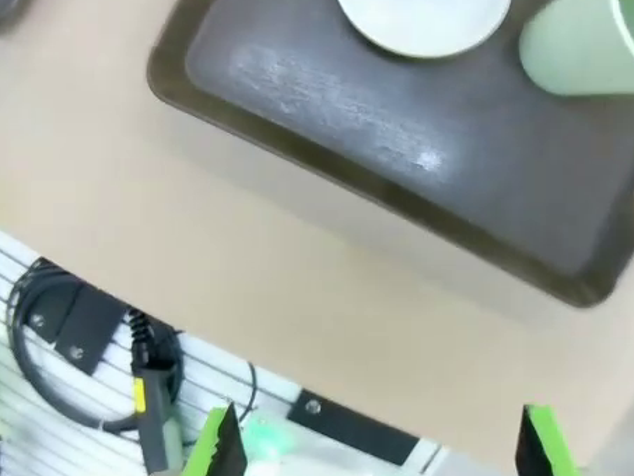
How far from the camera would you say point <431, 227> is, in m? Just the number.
0.346

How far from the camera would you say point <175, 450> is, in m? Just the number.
0.538

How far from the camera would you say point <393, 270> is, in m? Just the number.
0.382

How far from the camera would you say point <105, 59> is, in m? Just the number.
0.362

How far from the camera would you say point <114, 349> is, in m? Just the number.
0.554

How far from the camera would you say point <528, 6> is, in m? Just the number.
0.336

